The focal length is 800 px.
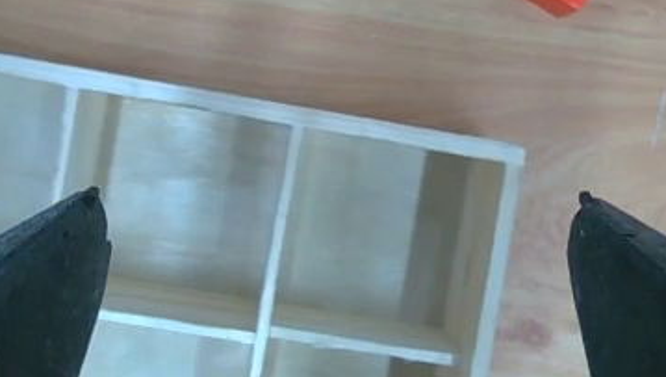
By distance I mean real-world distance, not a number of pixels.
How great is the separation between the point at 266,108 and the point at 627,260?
0.167 metres

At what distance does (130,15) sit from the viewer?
1.039ft

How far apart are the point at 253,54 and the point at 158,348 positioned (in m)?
0.123

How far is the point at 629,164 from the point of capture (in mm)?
334

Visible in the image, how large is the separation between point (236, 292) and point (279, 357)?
0.031 meters

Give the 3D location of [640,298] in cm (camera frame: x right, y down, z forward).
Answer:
(4.4, 1.5, 11.6)

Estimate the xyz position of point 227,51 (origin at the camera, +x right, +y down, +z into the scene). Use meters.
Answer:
(-0.042, -0.056, 0.320)

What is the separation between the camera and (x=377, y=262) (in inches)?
12.95

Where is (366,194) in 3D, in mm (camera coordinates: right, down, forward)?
(14, 2, 327)

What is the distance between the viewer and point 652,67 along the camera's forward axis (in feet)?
1.086

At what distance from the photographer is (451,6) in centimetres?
32.4

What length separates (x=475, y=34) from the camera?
1.068 ft

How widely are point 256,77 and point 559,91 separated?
125mm

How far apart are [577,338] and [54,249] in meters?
0.265

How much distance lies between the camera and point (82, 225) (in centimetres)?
13.6

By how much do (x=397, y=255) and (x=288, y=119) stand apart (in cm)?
8.8

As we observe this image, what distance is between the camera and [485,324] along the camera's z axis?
28.0cm

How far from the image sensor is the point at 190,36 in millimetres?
319
